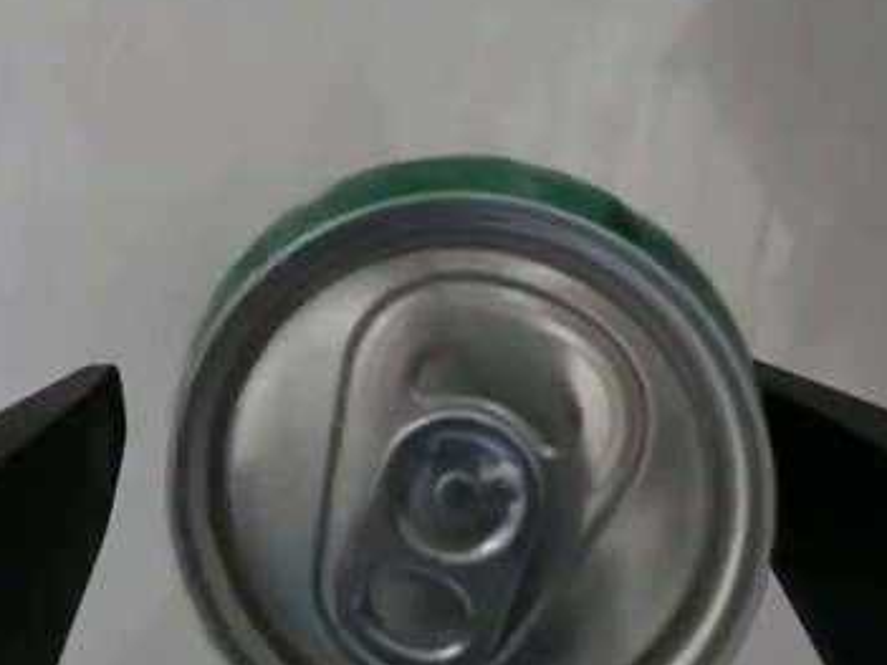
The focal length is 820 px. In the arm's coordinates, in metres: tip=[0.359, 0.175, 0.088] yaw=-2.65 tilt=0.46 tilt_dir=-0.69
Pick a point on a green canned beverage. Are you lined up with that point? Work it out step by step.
Green canned beverage: at (476, 481)
Going straight down, the gripper lands at: (419, 414)
Offset right in the picture ≈ 0.008 m
Offset up in the picture ≈ -0.003 m
Picture right, in the arm's axes = (cos(yaw), sin(yaw)) = (cos(-2.65), sin(-2.65)) = (-0.882, -0.472)
Picture up, in the arm's axes = (-sin(yaw), cos(yaw)) = (0.472, -0.882)
Move = offset right * picture right + offset up * picture up = 0.008 * (-0.882, -0.472) + (-0.003) * (0.472, -0.882) = (-0.008, -0.001) m
Goal = tip + move = (0.359, 0.175) + (-0.008, -0.001) = (0.351, 0.174) m
Distance to move = sqrt((-0.008)^2 + (-0.001)^2) = 0.008 m
Lined up (within 0.02 m)? 0.008 < 0.02, so yes
